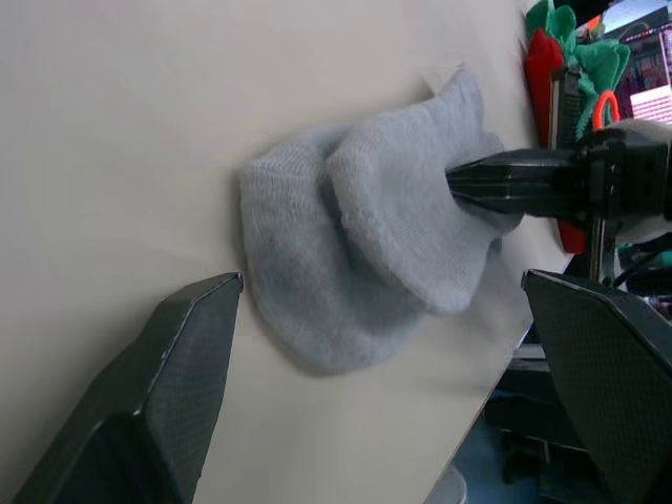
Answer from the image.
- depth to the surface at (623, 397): 6.6 centimeters.
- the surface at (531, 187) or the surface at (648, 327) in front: The surface at (648, 327).
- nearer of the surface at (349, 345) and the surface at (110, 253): The surface at (110, 253).
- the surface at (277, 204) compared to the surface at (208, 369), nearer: The surface at (208, 369).
